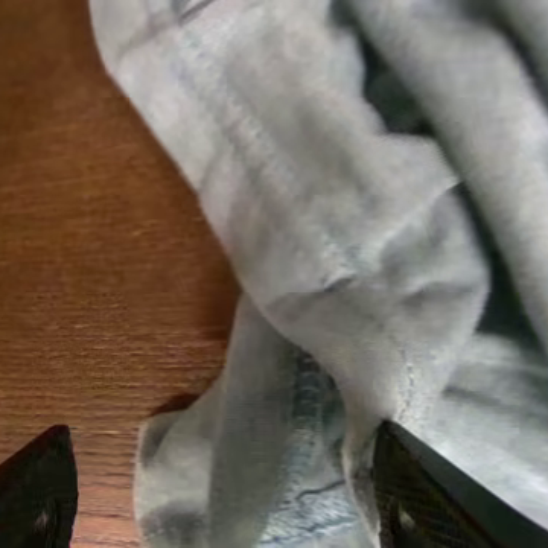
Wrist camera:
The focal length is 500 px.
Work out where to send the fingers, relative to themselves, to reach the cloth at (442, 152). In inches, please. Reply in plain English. 1.6 inches to the right, 2.0 inches up and 0.9 inches forward, gripper frame.
